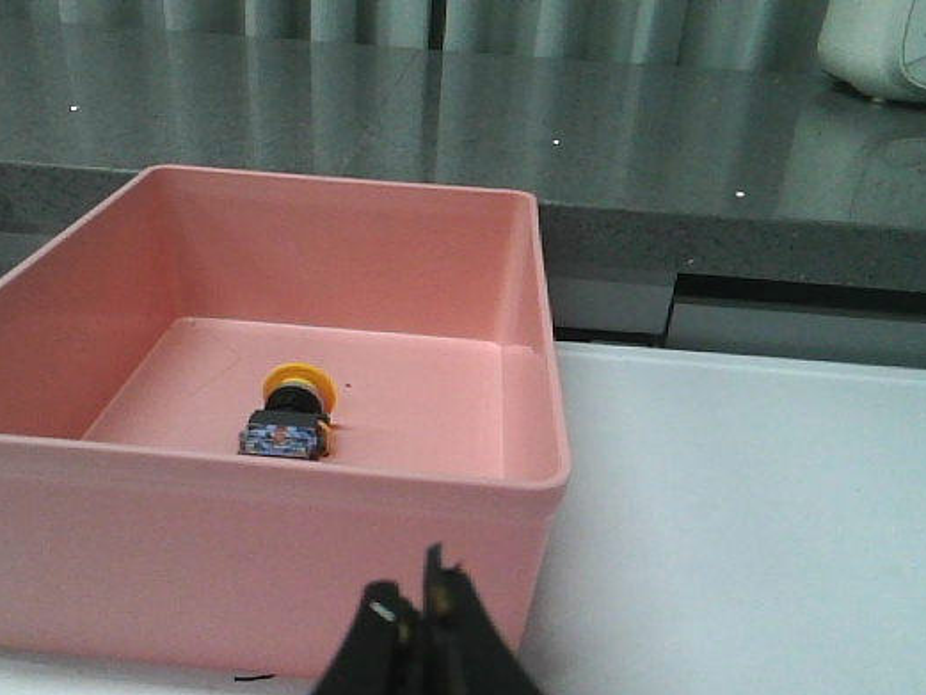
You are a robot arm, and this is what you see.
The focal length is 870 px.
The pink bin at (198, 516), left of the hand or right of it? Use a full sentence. The side of the gripper that the pink bin at (198, 516) is on is the left.
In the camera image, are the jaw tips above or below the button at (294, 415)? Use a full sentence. The jaw tips appear below the button at (294, 415) in the camera image.
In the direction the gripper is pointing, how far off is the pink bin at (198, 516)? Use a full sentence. The along-axis distance from the fingertips to the pink bin at (198, 516) works out to 16.0 centimeters.
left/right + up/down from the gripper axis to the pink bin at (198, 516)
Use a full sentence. To line the gripper up with the pink bin at (198, 516) in its own frame, it should move 7.2 centimeters left and 6.5 centimeters down.
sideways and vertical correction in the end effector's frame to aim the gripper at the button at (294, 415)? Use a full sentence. To center the button at (294, 415) on the tool axis, the gripper moves 5.9 centimeters left and 8.4 centimeters down.
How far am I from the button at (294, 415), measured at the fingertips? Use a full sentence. Measured at the fingertips, my distance to the button at (294, 415) is 32.0 centimeters.
